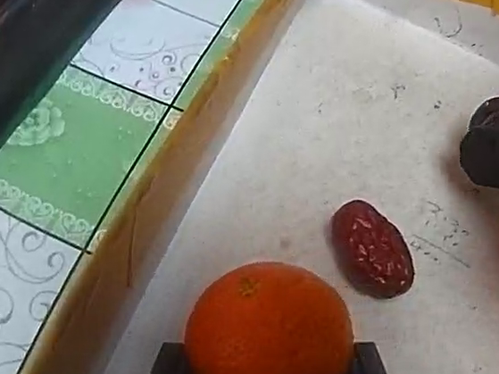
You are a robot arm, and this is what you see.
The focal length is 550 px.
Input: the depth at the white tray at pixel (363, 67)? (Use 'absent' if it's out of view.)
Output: 20.5 centimeters.
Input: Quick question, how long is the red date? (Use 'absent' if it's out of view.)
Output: 3.0 centimeters.
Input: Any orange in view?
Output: Yes.
